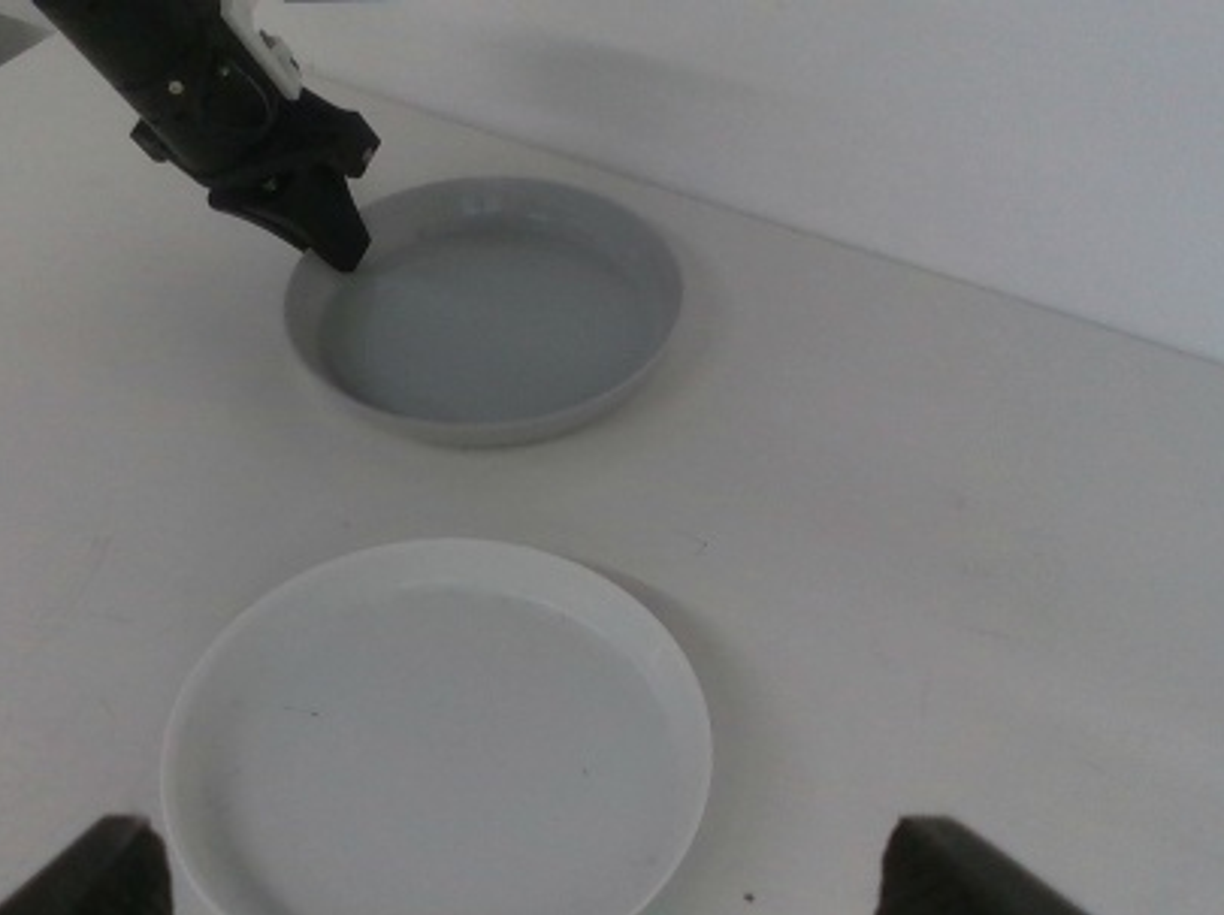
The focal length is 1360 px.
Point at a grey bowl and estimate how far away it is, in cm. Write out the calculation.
Location: (485, 342)
Edge pixels: (285, 312), (678, 312)
Size in the image = 678 - 285 = 393 px
Real size: about 18.1 cm
Distance from the camera = focal length * real size / size in the image = 1360 * 18.1 / 393 = 62.6 cm
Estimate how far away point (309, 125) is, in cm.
56.6
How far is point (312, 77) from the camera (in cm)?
82.1
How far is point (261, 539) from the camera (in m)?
0.56
